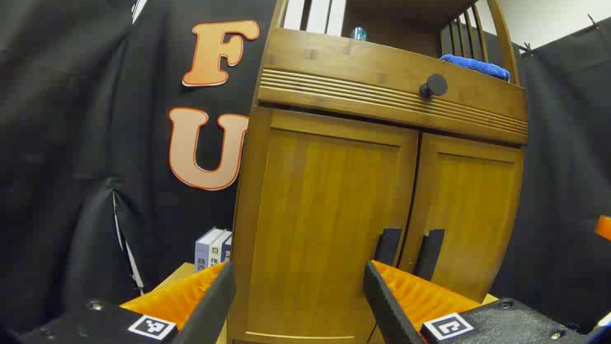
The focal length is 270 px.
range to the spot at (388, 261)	40 centimetres.
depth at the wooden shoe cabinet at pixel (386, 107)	40 centimetres.
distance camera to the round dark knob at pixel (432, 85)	37 centimetres.
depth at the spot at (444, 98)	41 centimetres.
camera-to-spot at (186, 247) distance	100 centimetres.
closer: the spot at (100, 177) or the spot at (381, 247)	The spot at (381, 247).
